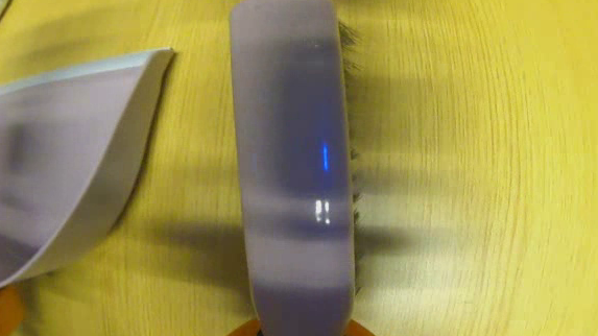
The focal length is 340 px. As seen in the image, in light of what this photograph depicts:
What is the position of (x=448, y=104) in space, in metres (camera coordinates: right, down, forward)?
(0.070, -0.034, 0.143)

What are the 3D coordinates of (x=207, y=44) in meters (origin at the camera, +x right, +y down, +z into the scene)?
(-0.047, -0.074, 0.159)

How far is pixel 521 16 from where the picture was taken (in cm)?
13.8

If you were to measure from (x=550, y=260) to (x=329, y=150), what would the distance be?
0.14m

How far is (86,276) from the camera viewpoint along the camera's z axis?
164 millimetres

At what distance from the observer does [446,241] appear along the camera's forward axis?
5.52 inches

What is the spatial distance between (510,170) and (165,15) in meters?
0.20

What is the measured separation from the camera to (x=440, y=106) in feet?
0.47

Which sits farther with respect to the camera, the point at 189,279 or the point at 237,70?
the point at 189,279

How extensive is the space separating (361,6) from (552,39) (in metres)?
0.11

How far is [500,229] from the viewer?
0.449 feet

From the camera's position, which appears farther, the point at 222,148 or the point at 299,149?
the point at 222,148

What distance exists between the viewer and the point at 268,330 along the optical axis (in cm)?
10.2

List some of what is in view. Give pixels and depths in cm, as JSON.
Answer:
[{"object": "broom", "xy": [294, 157], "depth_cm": 9.7}]

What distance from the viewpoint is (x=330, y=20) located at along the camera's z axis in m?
0.10

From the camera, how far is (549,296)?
13.1 centimetres

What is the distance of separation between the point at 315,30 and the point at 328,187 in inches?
2.21
